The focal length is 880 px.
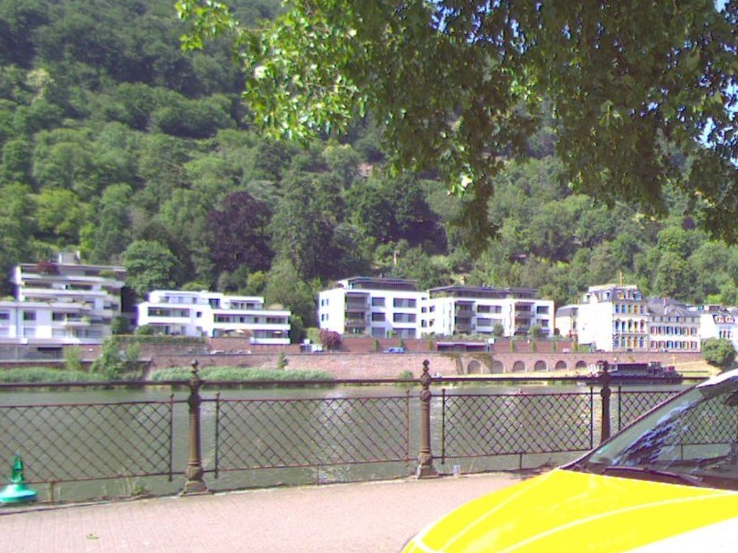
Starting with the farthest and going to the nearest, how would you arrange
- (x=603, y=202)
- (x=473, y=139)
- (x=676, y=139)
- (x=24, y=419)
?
(x=603, y=202) → (x=473, y=139) → (x=24, y=419) → (x=676, y=139)

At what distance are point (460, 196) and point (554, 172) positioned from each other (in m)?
1.82

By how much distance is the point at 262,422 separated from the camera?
9546mm

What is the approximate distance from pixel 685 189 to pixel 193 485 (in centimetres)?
1194

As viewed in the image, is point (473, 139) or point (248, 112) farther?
point (473, 139)

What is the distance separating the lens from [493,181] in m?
10.2

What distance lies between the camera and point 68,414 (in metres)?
8.96

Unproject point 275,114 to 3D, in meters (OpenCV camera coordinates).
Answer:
(-0.80, -1.43, 8.51)

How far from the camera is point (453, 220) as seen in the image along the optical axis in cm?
1077

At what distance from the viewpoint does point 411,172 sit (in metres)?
10.6

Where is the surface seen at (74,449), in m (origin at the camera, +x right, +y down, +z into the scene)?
(-2.66, 1.56, 8.76)

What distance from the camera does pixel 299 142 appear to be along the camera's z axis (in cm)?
848

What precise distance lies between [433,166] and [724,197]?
29.4 feet

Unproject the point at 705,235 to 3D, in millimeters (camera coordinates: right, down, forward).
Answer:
(6893, -867, 17238)

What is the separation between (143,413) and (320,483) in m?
1.84

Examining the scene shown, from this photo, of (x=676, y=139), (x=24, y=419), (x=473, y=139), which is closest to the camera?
(x=676, y=139)

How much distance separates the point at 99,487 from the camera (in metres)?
9.34

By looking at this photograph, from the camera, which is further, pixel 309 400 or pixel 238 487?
pixel 309 400

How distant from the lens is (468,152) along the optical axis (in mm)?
10143

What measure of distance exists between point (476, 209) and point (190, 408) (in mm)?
3761

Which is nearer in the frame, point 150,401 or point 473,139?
point 150,401

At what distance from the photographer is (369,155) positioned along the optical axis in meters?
9.73

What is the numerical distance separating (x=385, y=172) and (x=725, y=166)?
8436 mm
